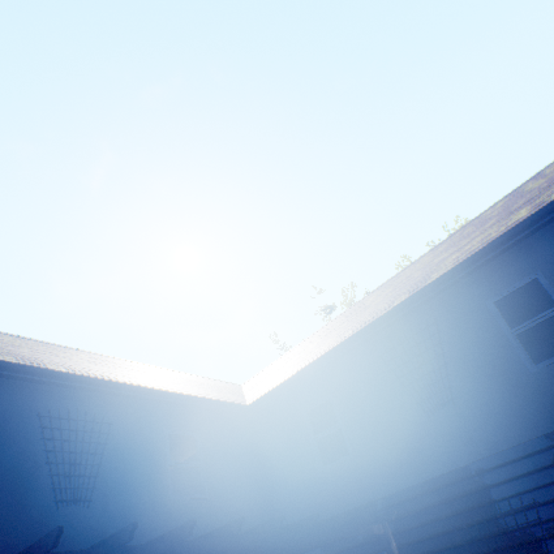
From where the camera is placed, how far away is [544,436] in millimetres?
6760

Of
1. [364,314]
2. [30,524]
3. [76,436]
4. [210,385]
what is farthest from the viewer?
[210,385]

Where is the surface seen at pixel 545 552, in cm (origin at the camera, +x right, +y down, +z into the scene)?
(416, 429, 613)

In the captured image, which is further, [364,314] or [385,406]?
[364,314]

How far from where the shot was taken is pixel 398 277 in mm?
14879

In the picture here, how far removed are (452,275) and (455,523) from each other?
15.3ft

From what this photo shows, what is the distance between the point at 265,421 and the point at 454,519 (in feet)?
17.7

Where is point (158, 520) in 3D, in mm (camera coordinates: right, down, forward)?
(-2436, 5020, 7916)

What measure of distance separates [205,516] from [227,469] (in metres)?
1.39

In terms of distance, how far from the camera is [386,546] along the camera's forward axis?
7.58 m

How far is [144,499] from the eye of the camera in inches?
314

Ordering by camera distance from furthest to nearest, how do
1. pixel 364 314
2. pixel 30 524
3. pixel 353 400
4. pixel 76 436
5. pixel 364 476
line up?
pixel 364 314 → pixel 353 400 → pixel 364 476 → pixel 76 436 → pixel 30 524

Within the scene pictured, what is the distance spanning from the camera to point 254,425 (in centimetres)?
1142

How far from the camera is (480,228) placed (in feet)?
37.0

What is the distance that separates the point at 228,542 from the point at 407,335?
5.72 meters

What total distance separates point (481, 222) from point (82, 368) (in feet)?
37.7

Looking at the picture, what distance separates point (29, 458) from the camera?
7.04 m

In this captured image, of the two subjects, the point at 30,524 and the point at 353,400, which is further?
the point at 353,400

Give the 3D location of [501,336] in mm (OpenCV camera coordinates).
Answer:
(4155, 1174, 7820)

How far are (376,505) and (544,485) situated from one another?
3144 millimetres

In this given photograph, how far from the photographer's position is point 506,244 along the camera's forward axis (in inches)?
325

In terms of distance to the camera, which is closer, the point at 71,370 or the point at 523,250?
the point at 523,250

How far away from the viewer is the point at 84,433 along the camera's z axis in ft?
26.2
